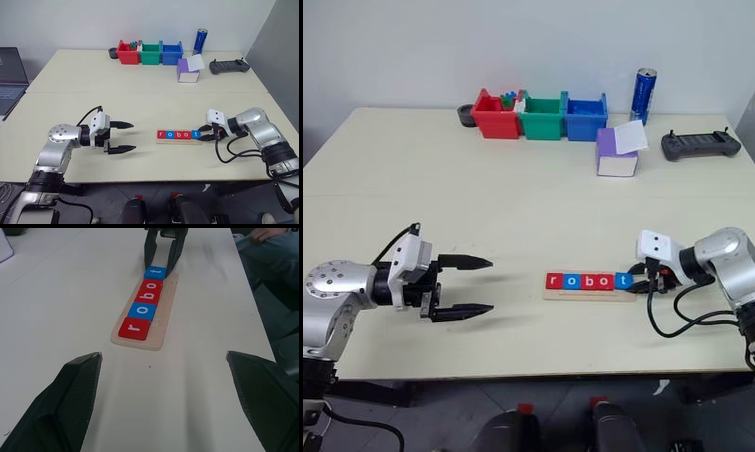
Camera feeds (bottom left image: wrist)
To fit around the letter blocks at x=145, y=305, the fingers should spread 3.4 centimeters.
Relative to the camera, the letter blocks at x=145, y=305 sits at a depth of 25.9 centimeters.
